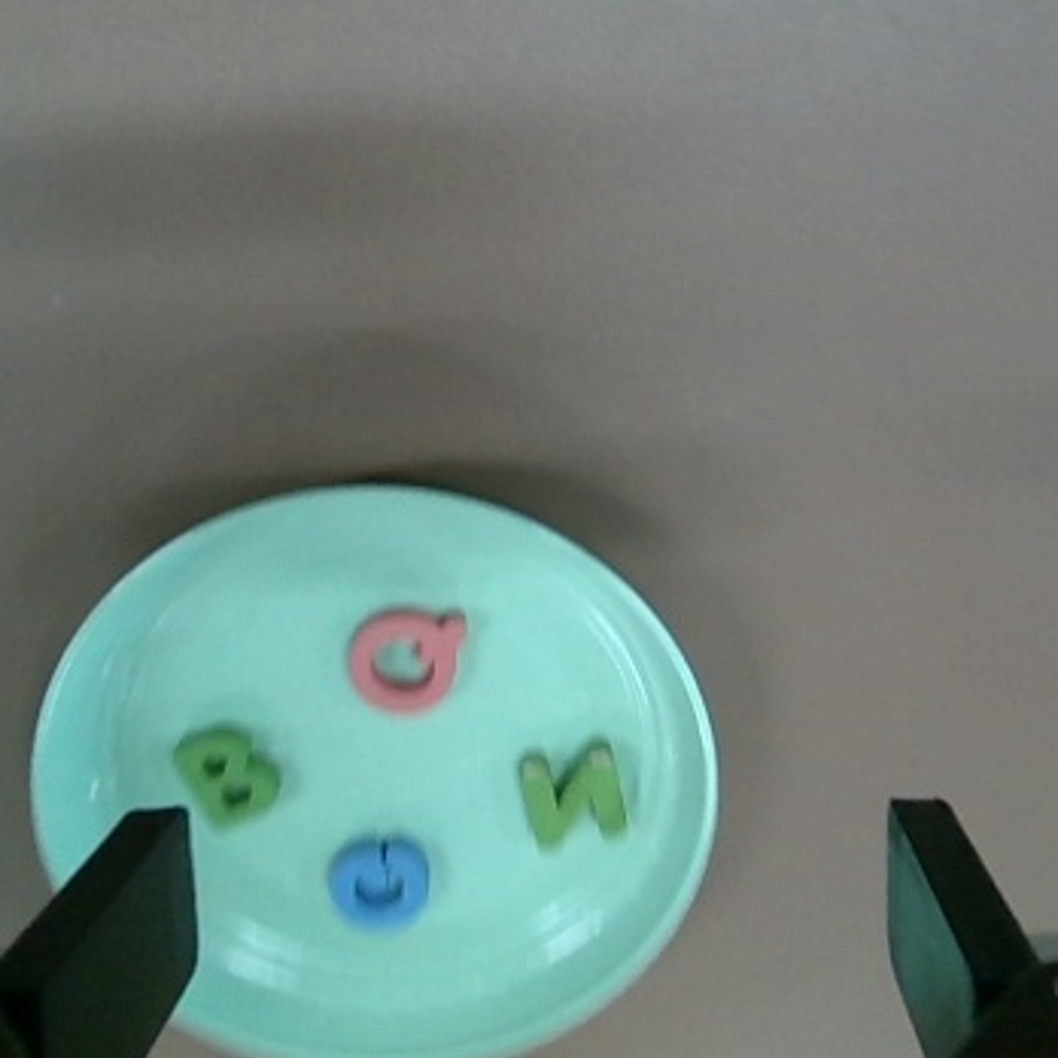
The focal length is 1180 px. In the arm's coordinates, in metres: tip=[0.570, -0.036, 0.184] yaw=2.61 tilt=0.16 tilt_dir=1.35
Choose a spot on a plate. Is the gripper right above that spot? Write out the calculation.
Plate: pixel (612, 679)
Going straight down, the gripper lands at: (540, 428)
Error right in the picture ≈ 0.019 m
Error up in the picture ≈ -0.078 m
Picture right, in the arm's axes = (cos(yaw), sin(yaw)) = (cos(2.61), sin(2.61)) = (-0.862, 0.507)
Picture up, in the arm's axes = (-sin(yaw), cos(yaw)) = (-0.507, -0.862)
Move = error right × picture right + error up × picture up = 0.019 × (-0.862, 0.507) + (-0.078) × (-0.507, -0.862) = (0.023, 0.077) m
Target = tip + move = (0.570, -0.036) + (0.023, 0.077) = (0.593, 0.041) m
Distance to move = √(0.023² + 0.077²) = 0.080 m
Lined up (within 0.02 m)? 0.080 ≥ 0.02, so no
